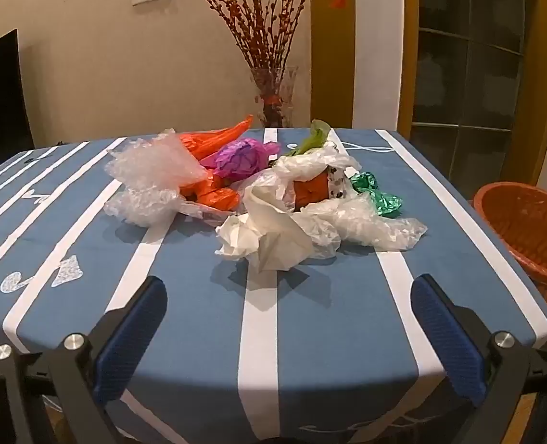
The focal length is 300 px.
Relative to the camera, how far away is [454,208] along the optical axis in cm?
36.3

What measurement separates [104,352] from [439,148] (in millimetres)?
1762

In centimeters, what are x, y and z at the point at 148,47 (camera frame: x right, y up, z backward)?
(-49.7, 66.0, -92.2)

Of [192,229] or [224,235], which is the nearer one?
[224,235]

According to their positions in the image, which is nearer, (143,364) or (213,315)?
(143,364)

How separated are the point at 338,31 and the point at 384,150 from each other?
63.1cm

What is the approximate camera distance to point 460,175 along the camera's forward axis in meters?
1.547

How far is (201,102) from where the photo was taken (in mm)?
1060

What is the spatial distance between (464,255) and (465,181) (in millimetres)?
1656

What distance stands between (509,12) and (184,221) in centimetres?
194.6

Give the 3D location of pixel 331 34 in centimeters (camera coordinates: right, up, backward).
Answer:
(20.2, 66.6, -88.8)

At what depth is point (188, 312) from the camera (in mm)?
244

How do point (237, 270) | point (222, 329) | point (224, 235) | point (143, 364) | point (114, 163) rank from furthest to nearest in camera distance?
1. point (114, 163)
2. point (237, 270)
3. point (224, 235)
4. point (222, 329)
5. point (143, 364)

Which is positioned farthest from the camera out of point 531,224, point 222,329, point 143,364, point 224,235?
point 531,224

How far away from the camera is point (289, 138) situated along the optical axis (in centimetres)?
61.0

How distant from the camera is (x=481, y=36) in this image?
3.478 feet

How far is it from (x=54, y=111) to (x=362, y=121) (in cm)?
140.6

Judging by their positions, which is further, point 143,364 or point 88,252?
point 88,252

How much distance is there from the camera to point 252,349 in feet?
0.700

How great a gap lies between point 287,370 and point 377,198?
24.6cm

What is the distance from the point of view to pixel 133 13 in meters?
0.837

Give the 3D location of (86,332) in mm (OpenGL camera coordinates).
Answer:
(-169, -103, -216)

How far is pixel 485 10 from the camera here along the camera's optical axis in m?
0.964
